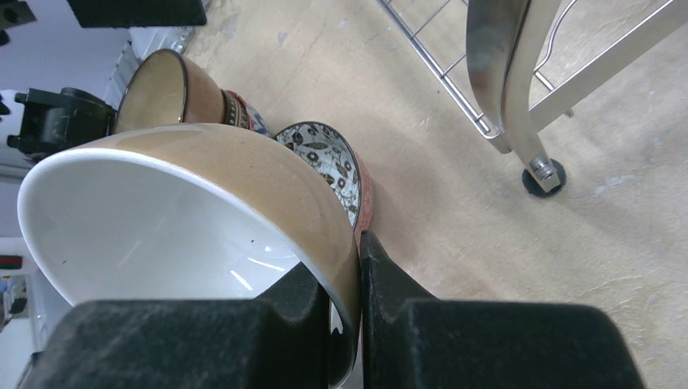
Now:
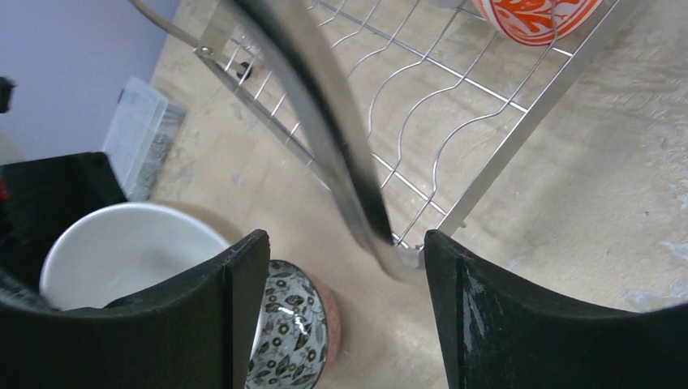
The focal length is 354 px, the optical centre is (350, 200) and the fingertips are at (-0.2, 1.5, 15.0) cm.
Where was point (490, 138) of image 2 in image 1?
[634, 14]
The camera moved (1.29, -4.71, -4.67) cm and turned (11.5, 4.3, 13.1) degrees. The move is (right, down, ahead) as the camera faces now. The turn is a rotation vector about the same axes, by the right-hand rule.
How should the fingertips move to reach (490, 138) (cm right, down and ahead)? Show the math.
Same point in image 1: (634, 14)
Lens distortion: small
Corrected for the turn = (634, 14) rotated by (-11.5, -4.3, -13.1) degrees = (536, 56)
Shift in y = 56 - 138 = -82 px
Pixels from centre = 56 - 200 = -144 px
Depth = (focal length · move down - pixels from centre · move ahead) / shift = (354 · (-4.71) - (-144) · (-4.67)) / (-82) = (-1667.34 - 672.48) / (-82) = -2339.82 / (-82) = 28.5 cm
Right of the camera = (x - centre x) · depth / focal length = (490 - 350) · 28.5 / 354 = 11.3 cm
Down from the camera = (y - centre y) · depth / focal length = (138 - 200) · 28.5 / 354 = -5.0 cm
From the fingertips = (right, down, depth) - fingertips = (11.3, -5.0, 28.5) - (-0.2, 1.5, 15.0) = (11.5, -6.5, 13.5) cm
Would the fingertips close on that exact spot? no
